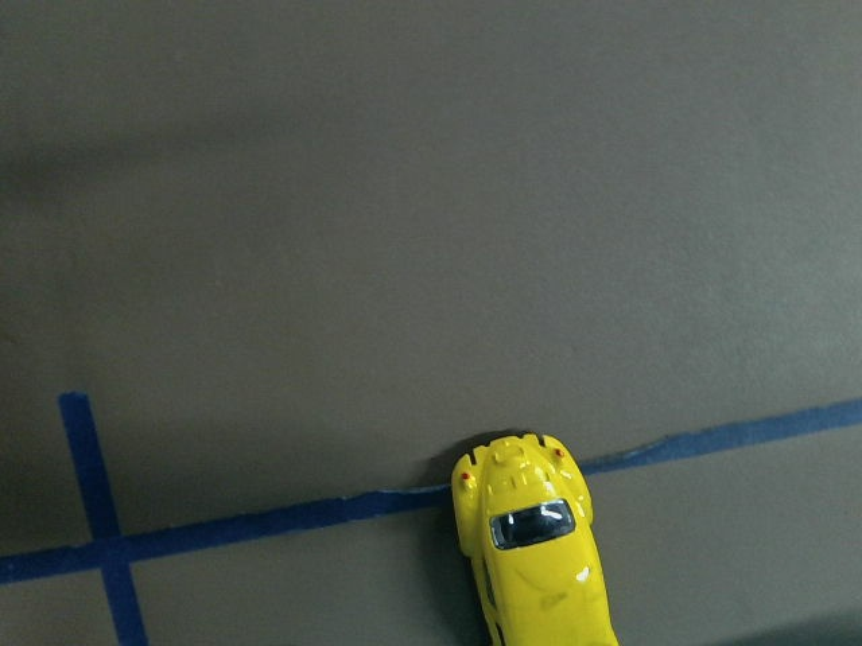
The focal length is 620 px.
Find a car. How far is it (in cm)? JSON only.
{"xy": [521, 501], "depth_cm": 19.8}
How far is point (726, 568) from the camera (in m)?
0.24
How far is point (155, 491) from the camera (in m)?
0.22
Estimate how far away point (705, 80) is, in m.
0.22
